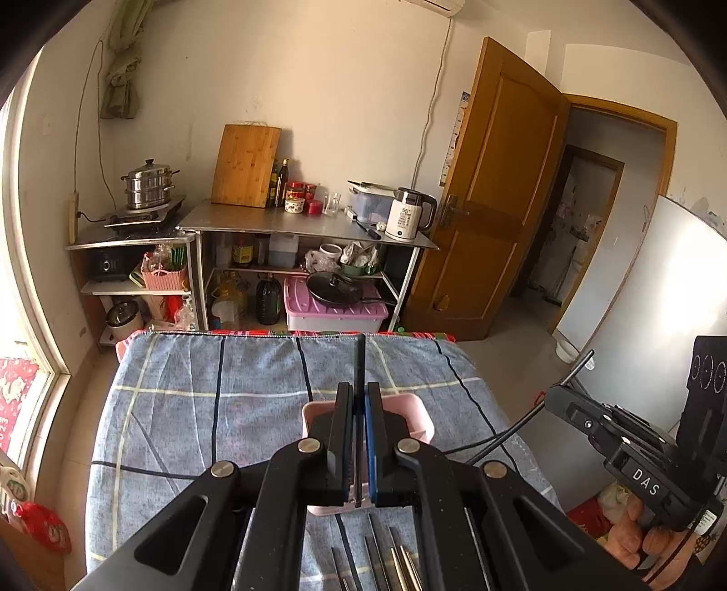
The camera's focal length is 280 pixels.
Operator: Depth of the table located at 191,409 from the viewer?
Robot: It's about 383 millimetres away.
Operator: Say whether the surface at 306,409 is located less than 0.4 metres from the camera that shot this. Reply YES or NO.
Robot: YES
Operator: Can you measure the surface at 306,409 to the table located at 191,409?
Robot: Roughly 241 millimetres.
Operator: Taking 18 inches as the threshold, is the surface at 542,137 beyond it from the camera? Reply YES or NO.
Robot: YES
